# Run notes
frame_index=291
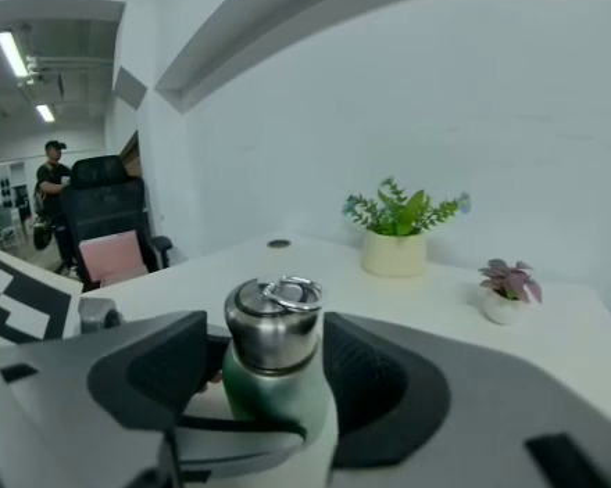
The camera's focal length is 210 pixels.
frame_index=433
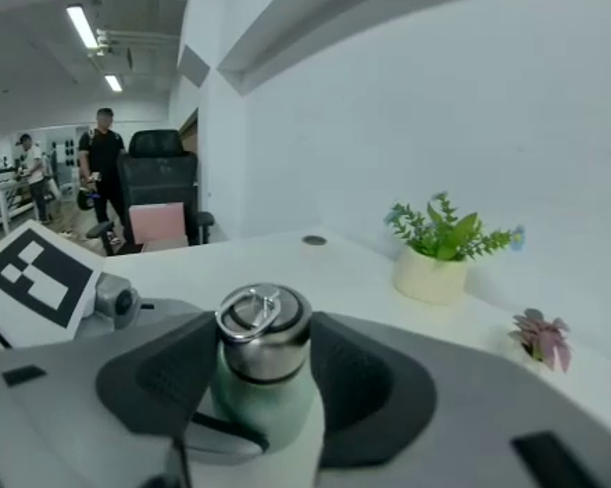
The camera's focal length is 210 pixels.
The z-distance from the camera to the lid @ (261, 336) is 98 millimetres.
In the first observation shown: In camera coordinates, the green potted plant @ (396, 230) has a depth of 371 millimetres.
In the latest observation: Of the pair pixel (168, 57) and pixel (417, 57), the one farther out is pixel (168, 57).
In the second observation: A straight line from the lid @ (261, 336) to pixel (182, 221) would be 1302 millimetres long.
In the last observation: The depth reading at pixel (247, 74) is 882 millimetres.
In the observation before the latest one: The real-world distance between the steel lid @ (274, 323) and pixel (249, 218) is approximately 725 millimetres.
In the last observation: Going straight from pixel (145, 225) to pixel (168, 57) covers 4014 millimetres.
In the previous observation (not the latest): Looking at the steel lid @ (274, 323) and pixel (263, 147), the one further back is pixel (263, 147).
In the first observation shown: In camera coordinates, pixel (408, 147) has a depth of 398 millimetres.
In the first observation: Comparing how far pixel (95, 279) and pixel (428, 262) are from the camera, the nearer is pixel (428, 262).
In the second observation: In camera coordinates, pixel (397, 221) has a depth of 386 millimetres.
